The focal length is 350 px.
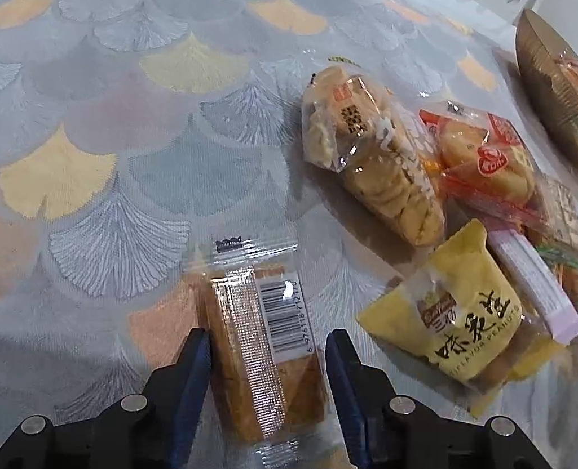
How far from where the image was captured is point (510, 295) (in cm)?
11.9

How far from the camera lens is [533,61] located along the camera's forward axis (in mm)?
257

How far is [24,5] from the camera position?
14.0 cm

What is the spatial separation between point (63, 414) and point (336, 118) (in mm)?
153

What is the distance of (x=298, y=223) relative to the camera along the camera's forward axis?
0.484 ft

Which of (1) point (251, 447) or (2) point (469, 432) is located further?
(1) point (251, 447)

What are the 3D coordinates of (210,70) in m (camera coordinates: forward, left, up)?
(0.163, 0.040, 0.086)

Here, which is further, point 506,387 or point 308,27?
point 308,27

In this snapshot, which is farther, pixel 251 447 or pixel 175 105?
pixel 175 105

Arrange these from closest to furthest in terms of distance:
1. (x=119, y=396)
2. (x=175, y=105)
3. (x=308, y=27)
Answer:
(x=119, y=396) < (x=175, y=105) < (x=308, y=27)

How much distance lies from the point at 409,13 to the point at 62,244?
338 millimetres

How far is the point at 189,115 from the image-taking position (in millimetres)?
149

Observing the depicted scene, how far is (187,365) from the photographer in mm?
93

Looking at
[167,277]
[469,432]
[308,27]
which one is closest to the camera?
[469,432]

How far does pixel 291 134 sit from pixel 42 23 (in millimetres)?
170

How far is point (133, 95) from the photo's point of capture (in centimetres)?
14.3

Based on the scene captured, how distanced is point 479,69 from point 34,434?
0.395 m

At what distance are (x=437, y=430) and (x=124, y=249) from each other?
11.7cm

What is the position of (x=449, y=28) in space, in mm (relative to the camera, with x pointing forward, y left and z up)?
(295, -174, 221)

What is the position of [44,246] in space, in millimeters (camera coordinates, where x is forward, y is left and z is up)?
(108, 93, -4)

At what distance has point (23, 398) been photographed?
0.283ft

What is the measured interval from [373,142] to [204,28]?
12.6 cm

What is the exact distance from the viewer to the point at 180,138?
144 mm
